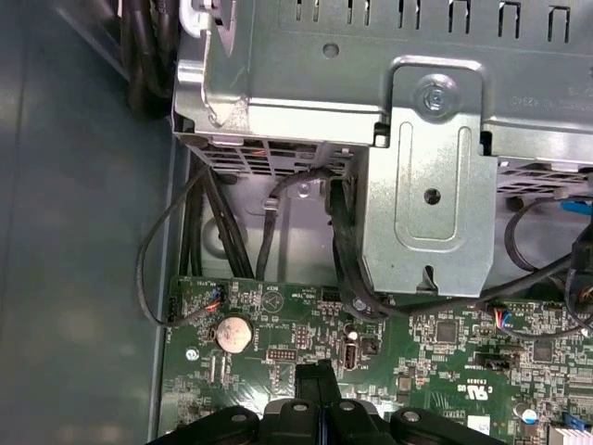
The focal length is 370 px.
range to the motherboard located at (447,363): 8.4 inches
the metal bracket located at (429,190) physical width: 1.9 inches
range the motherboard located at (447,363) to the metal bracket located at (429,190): 5.1 inches
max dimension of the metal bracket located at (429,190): 3.2 inches
